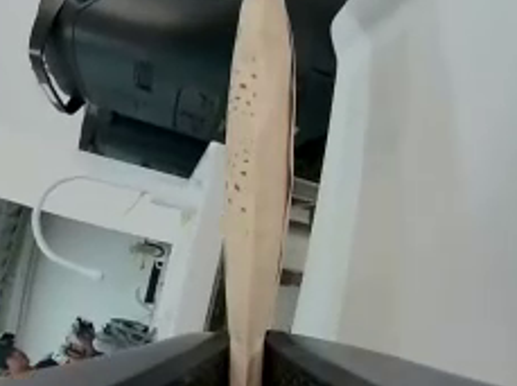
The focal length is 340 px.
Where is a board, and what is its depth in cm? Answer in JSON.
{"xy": [260, 123], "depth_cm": 11.0}
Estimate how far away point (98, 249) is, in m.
3.75
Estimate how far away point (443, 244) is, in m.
0.09
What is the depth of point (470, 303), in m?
0.07
